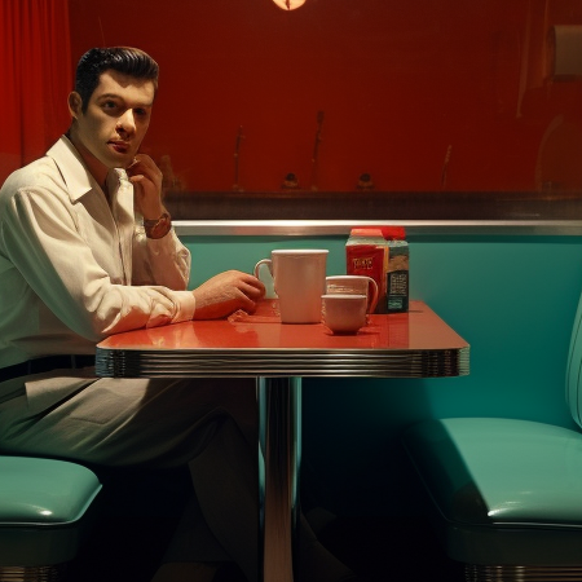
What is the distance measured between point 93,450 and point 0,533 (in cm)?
35

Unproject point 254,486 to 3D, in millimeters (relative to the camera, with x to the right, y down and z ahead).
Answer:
(-81, 424, 2725)

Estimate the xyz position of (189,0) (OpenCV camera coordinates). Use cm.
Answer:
(-27, -78, 324)

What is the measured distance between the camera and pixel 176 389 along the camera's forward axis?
2.69m

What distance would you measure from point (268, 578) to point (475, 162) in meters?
1.39

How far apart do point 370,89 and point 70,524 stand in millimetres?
1478

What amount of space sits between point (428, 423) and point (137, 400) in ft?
2.74

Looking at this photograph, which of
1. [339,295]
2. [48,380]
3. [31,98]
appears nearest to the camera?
[339,295]

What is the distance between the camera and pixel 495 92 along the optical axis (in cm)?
330

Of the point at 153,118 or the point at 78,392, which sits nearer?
the point at 78,392

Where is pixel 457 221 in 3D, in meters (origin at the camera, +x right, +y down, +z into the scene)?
(0.44, -0.18, 3.25)

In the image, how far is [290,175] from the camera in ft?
10.9

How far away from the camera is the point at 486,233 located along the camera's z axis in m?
3.23

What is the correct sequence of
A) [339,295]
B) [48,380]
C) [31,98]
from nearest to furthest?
[339,295] < [48,380] < [31,98]

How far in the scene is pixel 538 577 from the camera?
7.96 feet

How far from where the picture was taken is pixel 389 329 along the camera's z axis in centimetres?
245

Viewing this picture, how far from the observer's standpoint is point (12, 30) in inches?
128

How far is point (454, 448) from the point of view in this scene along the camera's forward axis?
281cm

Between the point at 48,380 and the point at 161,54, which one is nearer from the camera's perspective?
the point at 48,380

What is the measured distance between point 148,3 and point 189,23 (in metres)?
0.13

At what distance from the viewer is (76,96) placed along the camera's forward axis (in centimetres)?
290

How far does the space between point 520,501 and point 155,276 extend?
3.49ft

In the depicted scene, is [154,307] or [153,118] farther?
[153,118]
